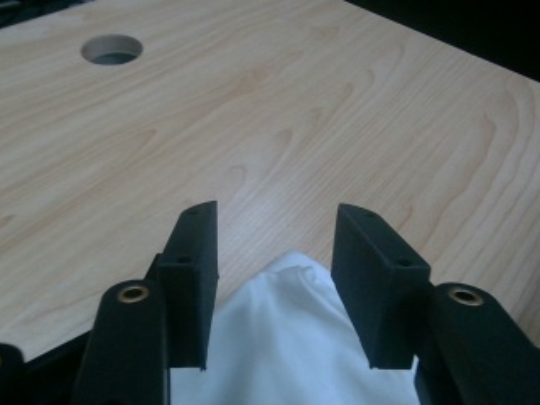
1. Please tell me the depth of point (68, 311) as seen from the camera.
Measured from the camera, point (68, 311) is 16 cm away.
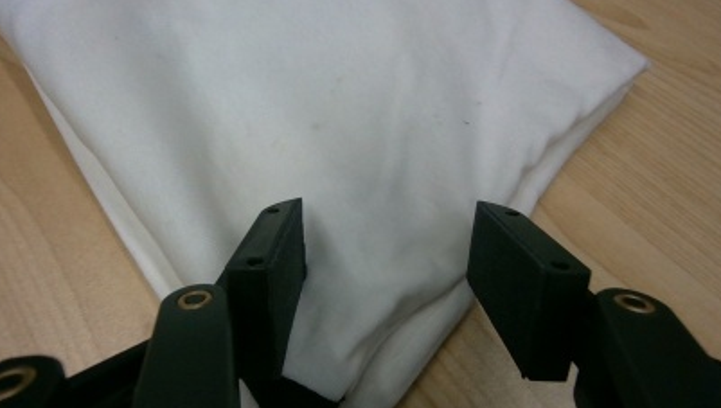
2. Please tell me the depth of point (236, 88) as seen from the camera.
Measured from the camera, point (236, 88) is 13 cm away.
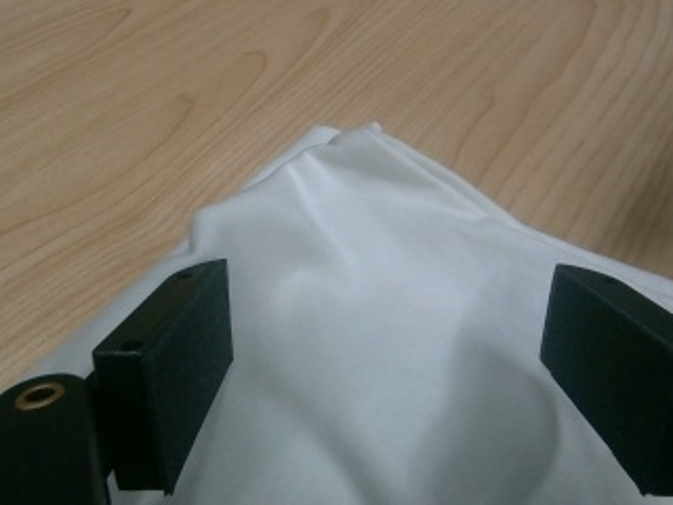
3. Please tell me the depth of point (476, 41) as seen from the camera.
Measured from the camera, point (476, 41) is 23 cm away.
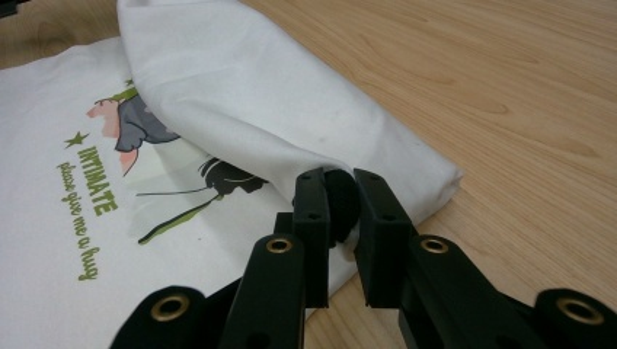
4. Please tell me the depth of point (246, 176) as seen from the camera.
Measured from the camera, point (246, 176) is 18 cm away.
